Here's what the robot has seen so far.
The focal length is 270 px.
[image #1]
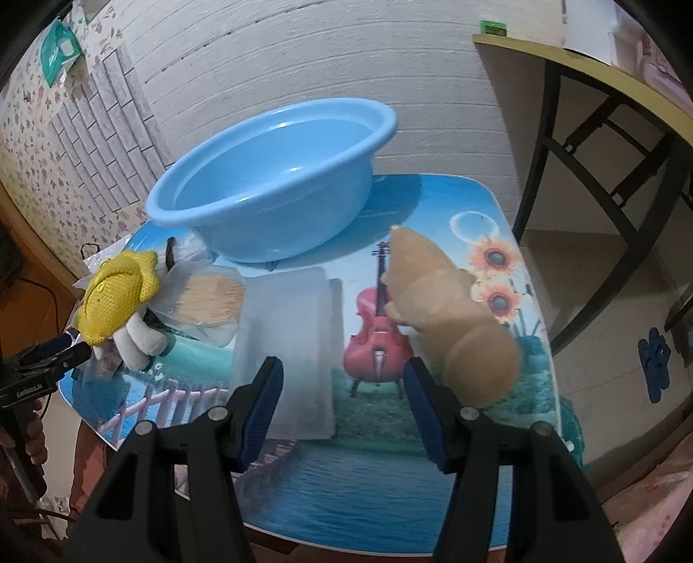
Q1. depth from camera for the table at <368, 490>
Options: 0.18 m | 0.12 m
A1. 0.12 m

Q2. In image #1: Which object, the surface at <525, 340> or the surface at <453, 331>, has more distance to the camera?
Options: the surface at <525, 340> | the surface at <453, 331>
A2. the surface at <525, 340>

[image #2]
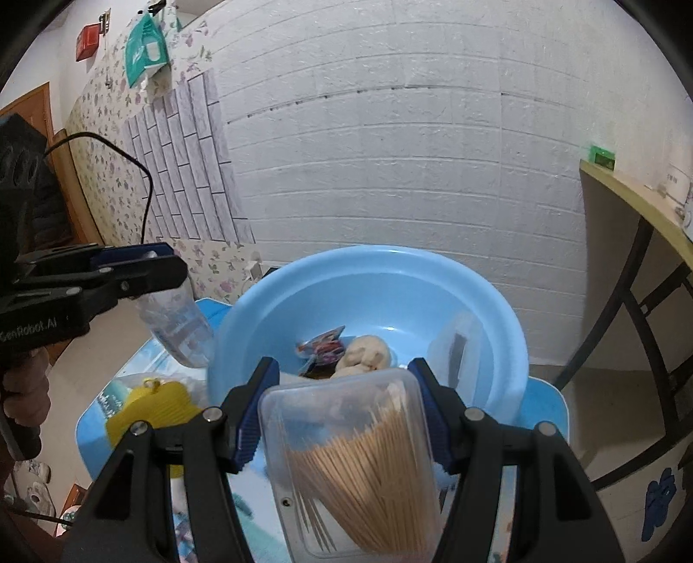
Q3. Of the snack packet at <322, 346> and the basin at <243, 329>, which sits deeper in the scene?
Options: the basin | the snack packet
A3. the snack packet

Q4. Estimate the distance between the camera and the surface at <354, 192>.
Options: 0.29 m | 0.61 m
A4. 0.61 m

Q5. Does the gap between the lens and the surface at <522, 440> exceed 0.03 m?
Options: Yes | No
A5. Yes

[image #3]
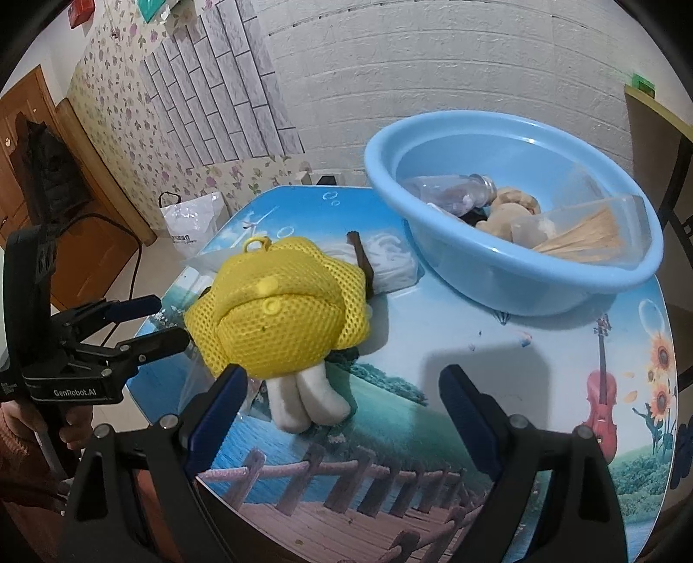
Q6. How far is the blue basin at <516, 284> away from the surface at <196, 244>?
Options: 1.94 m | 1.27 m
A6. 1.27 m

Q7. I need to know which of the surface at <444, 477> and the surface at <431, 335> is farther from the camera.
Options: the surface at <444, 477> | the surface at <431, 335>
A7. the surface at <431, 335>

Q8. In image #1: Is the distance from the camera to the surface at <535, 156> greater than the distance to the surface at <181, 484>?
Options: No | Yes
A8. Yes

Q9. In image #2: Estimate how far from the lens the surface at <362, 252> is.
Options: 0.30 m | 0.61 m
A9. 0.30 m

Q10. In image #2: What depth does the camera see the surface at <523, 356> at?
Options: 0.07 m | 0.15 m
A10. 0.15 m

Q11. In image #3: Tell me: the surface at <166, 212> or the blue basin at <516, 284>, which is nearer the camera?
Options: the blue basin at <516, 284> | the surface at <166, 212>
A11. the blue basin at <516, 284>

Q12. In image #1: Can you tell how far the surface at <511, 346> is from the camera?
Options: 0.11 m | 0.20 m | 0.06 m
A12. 0.11 m

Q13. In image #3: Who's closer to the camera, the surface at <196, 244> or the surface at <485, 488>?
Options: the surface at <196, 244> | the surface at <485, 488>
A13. the surface at <485, 488>

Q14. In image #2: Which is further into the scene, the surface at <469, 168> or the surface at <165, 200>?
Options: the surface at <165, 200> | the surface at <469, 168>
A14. the surface at <165, 200>

